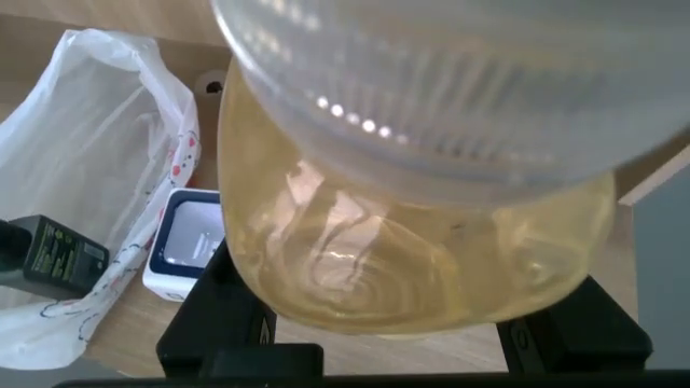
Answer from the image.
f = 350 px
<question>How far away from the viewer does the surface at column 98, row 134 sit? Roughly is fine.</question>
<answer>Somewhere near 47cm.</answer>
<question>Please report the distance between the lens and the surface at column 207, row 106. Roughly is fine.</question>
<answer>It's about 54cm away.</answer>
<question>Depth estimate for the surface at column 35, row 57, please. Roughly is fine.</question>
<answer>61cm.</answer>
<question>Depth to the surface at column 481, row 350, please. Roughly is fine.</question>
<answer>Maybe 35cm.</answer>
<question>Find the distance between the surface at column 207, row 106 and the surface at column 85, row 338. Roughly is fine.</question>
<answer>34cm or so.</answer>
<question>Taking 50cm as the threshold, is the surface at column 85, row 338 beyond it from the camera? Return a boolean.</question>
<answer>False</answer>
